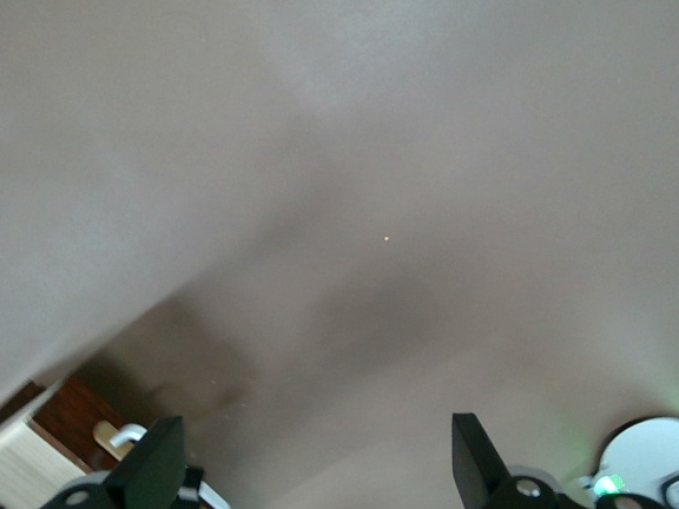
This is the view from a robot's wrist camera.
Depth of the spot at pixel (231,450) from the viewer? I need it in metres. Leave out the unit. -> 0.686
For this image, determine the depth of the spot at pixel (527,224). I need it in metres. Leave out the unit. -> 0.555
how far apart the spot at pixel (71,61) and the spot at pixel (80,410)
I need it in metres. Leave out the unit. -> 0.377
Measure the straight-line distance from the spot at pixel (614,26) to the spot at pixel (527,224). I need it in metres. Leave out the unit. -> 0.229
depth from camera for the spot at pixel (99,116)
I need it in metres. Leave out the unit. -> 0.515
Q: distance between the spot at pixel (99,116) and the spot at pixel (231,450)? I need it in metres. Leave out the unit. -> 0.494
Give me the range from the camera to the spot at pixel (71,61). I need it in metres. Leave out the unit. -> 0.494
Tell me the distance from the camera to the spot at pixel (549,108). I need it in metres. Leave out the unit. -> 0.506
